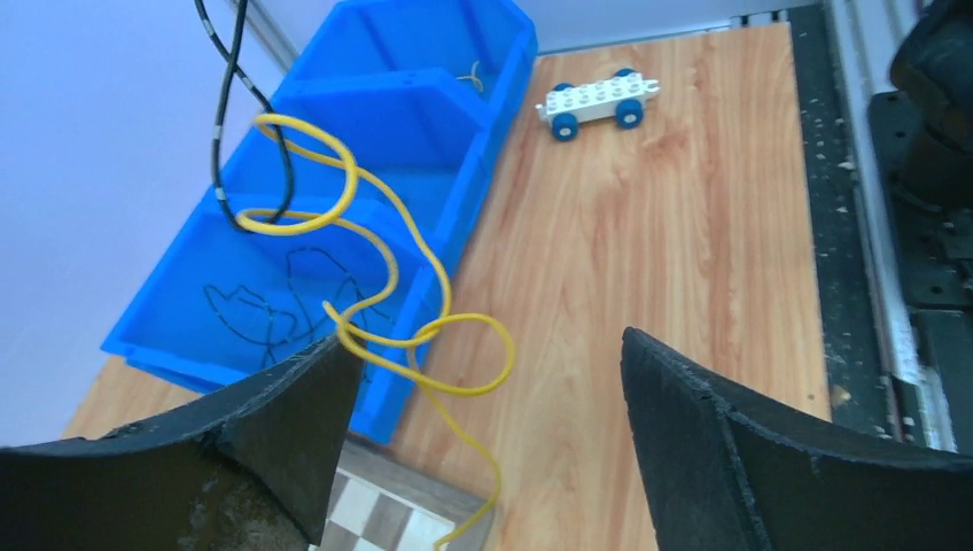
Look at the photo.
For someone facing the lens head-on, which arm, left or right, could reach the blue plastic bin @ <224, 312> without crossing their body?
right
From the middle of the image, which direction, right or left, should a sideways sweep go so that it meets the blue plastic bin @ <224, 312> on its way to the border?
left
